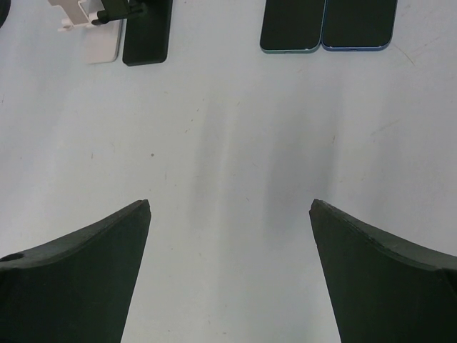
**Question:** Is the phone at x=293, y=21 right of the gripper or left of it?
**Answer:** right

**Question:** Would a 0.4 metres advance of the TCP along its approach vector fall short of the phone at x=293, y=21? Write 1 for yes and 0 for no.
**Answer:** 0

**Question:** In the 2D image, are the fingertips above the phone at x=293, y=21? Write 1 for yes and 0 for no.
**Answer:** 0

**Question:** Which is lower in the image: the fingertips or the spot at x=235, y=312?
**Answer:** the spot at x=235, y=312

